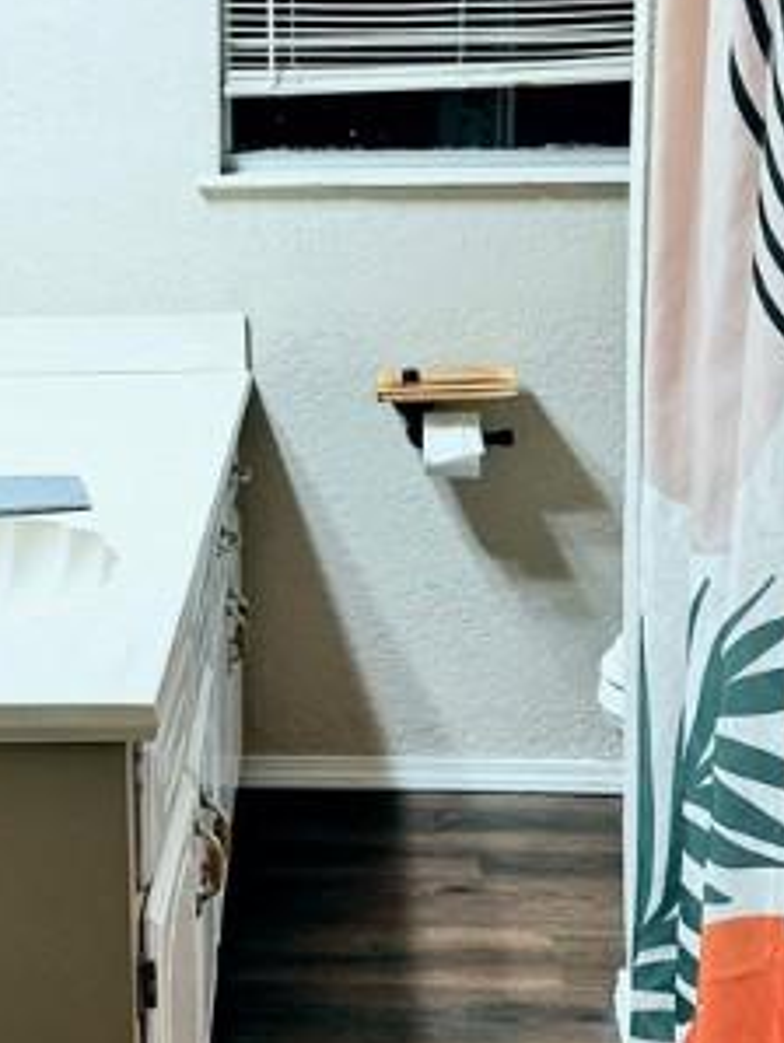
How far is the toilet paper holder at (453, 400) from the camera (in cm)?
304.7
